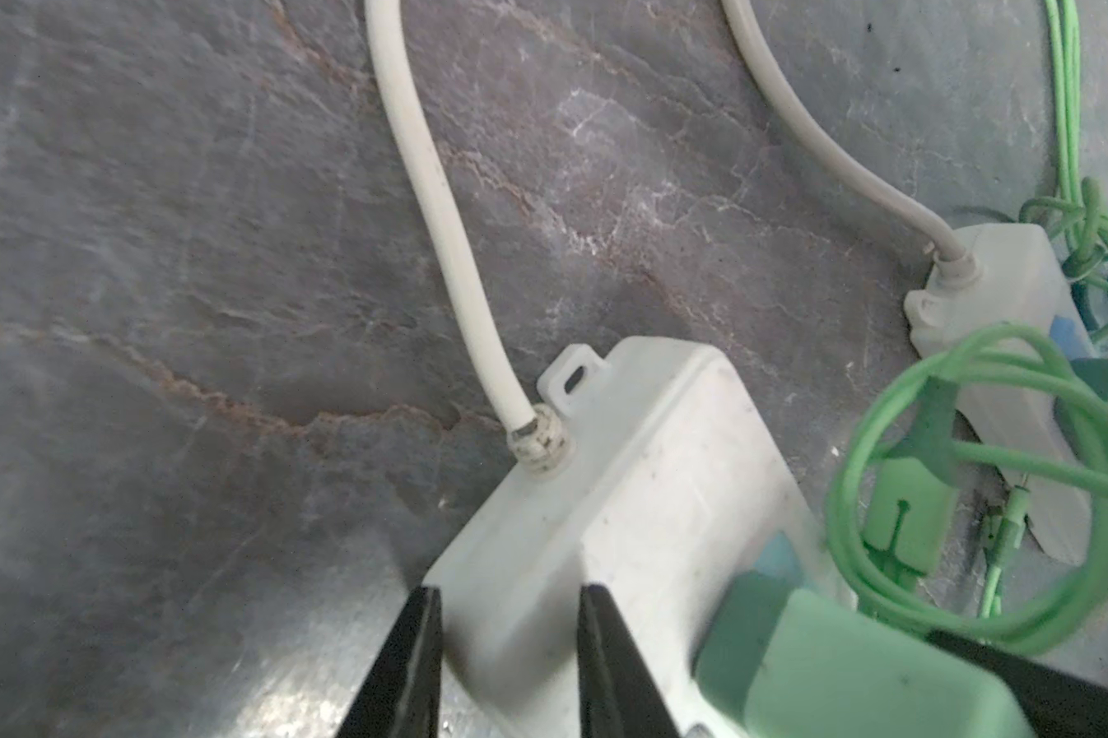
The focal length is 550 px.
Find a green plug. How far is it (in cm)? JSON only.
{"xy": [914, 485], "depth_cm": 12.3}
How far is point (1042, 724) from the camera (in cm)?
8.7
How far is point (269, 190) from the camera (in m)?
0.100
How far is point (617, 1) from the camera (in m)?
0.137
